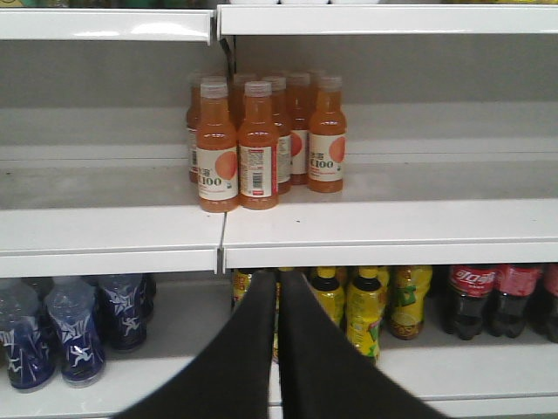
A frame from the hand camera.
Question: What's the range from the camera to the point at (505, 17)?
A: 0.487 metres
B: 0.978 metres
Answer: A

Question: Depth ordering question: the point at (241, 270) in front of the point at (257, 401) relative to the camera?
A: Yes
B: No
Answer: B

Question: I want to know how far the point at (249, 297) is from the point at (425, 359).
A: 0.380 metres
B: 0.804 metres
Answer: B

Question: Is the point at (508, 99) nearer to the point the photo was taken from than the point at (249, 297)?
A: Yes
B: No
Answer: B

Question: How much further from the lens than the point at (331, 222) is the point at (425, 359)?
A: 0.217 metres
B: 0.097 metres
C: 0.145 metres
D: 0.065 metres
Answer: C

